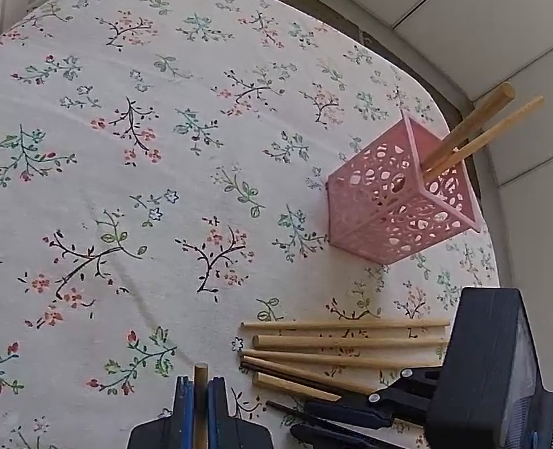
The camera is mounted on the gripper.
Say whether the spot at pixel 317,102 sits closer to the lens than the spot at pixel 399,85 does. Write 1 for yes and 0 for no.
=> 1
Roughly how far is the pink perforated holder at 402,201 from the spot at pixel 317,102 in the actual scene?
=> About 17.2 cm
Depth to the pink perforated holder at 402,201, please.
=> About 27.3 cm
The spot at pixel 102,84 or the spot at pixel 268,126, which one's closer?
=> The spot at pixel 102,84
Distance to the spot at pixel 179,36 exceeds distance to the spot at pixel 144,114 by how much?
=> About 5.7 cm
